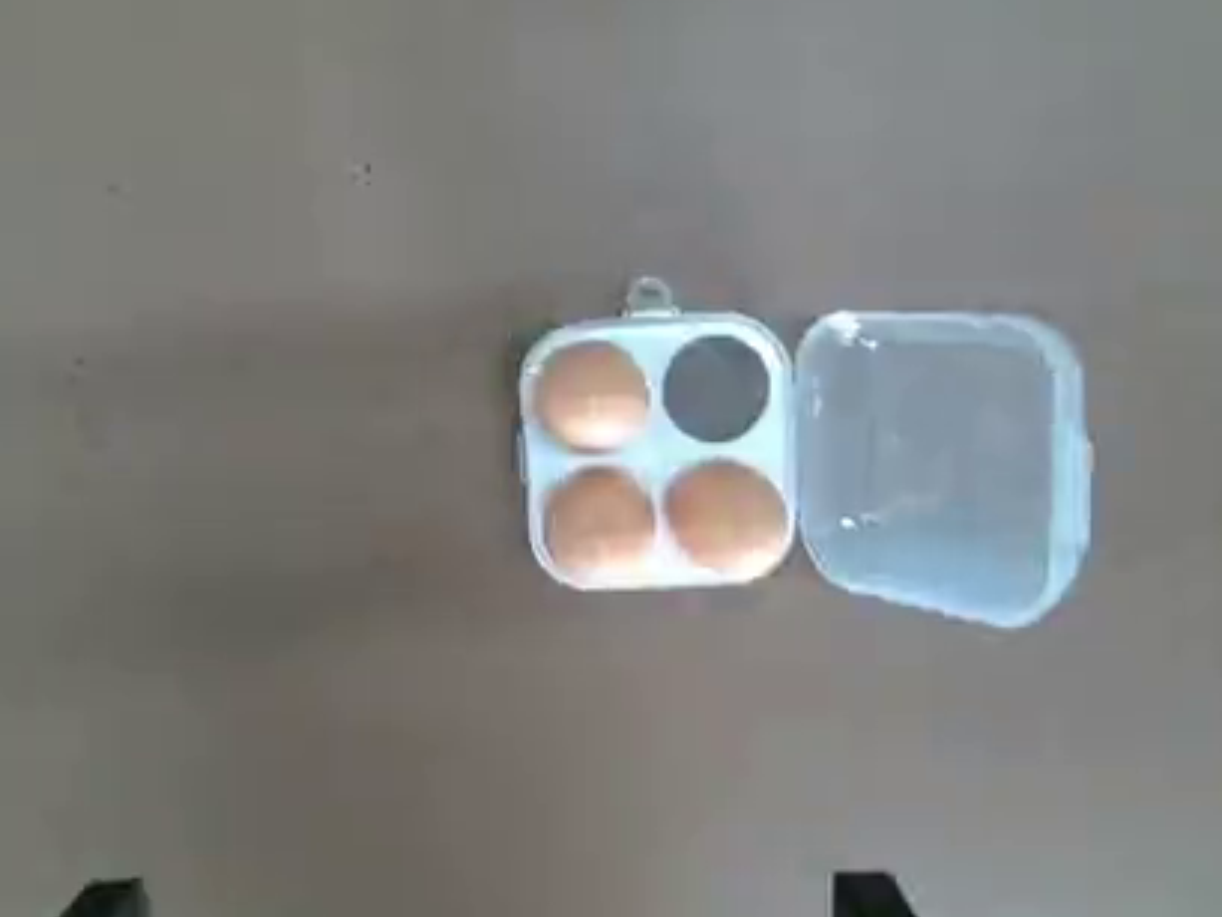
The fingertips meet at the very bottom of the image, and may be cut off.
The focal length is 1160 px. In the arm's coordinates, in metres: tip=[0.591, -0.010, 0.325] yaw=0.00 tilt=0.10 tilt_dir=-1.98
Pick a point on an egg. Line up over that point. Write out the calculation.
Egg: pixel (593, 389)
Where the gripper would land: (576, 460)
Gap right in the picture ≈ 0.006 m
Gap up in the picture ≈ 0.027 m
Picture right, in the arm's axes = (cos(yaw), sin(yaw)) = (cos(0.00), sin(0.00)) = (1.000, 0.000)
Picture up, in the arm's axes = (-sin(yaw), cos(yaw)) = (0.000, 1.000)
Move = gap right * picture right + gap up * picture up = 0.006 * (1.000, 0.000) + 0.027 * (0.000, 1.000) = (0.006, 0.027) m
Target = tip + move = (0.591, -0.010) + (0.006, 0.027) = (0.597, 0.017) m
Length of the move = sqrt(0.006^2 + 0.027^2) = 0.028 m
Lined up already (within 0.02 m)? 0.028 >= 0.02, so no
